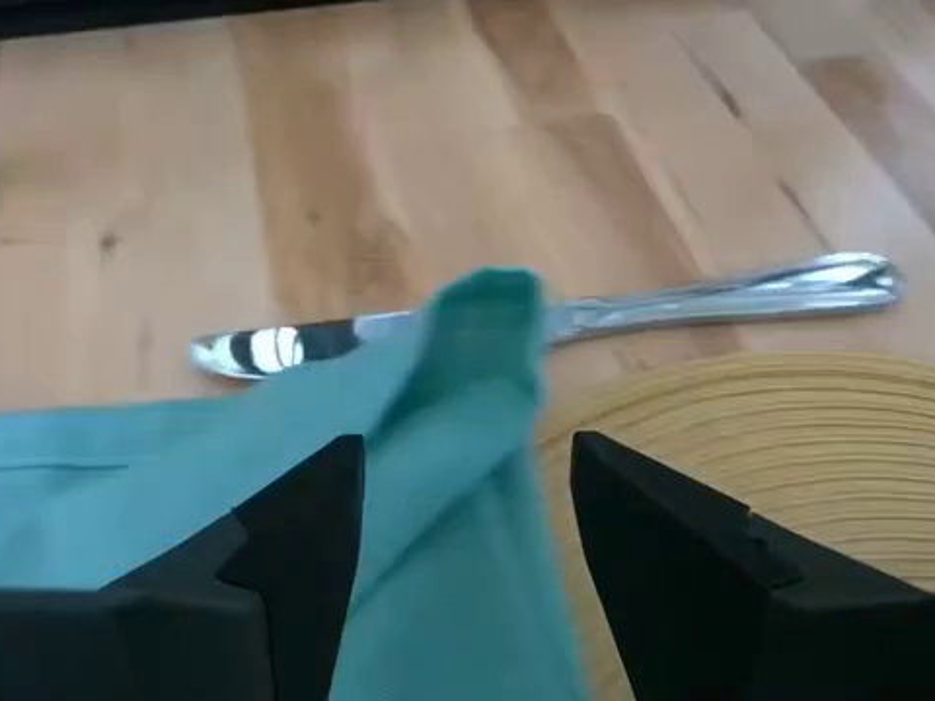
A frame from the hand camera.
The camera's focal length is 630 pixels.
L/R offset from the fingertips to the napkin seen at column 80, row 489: 9.0 cm to the left
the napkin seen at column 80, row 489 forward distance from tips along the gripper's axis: 3.4 cm
